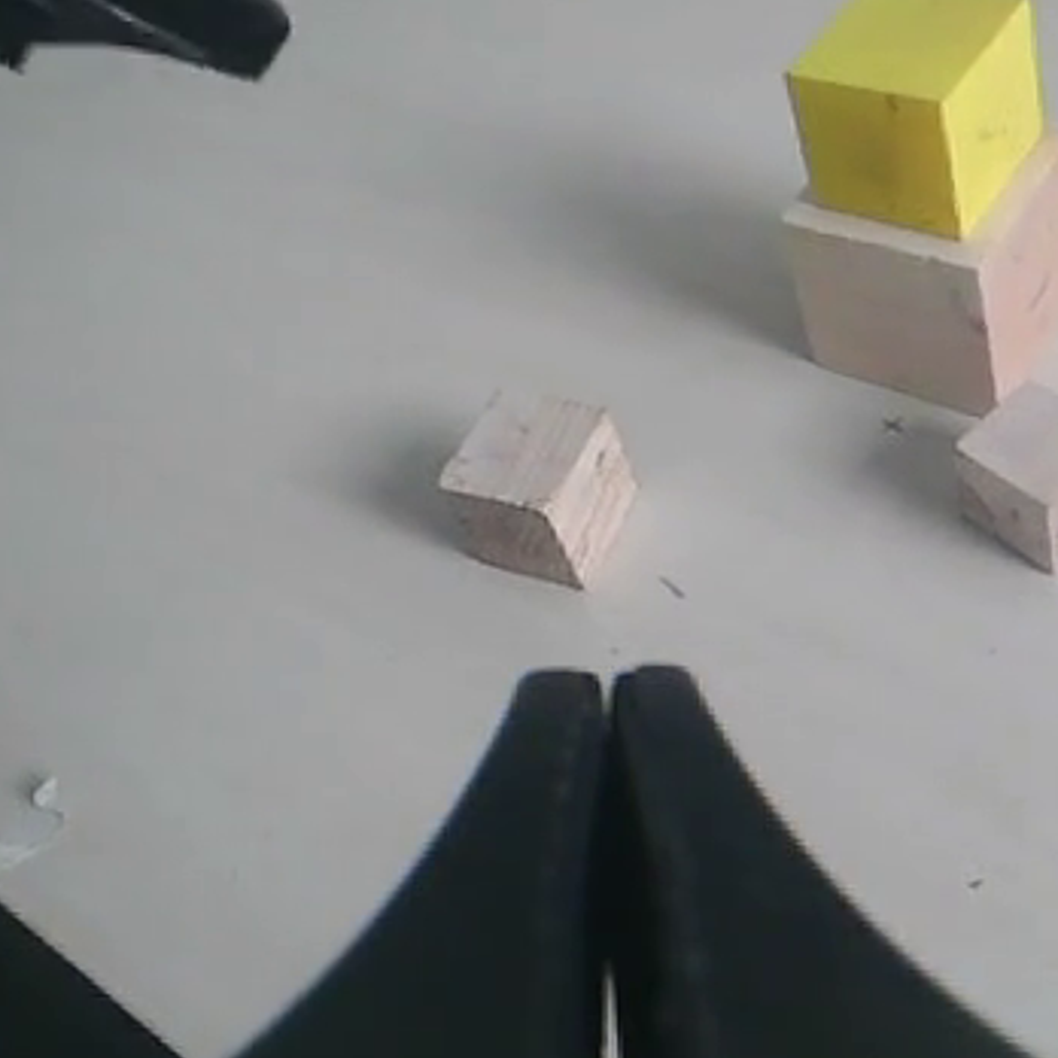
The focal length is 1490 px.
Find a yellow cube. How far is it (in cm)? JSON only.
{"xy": [913, 95], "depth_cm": 48.0}
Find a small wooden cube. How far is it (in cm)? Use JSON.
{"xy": [542, 484], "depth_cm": 53.6}
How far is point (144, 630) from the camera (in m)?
0.614
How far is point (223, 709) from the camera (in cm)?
57.3
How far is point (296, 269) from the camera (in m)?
0.752
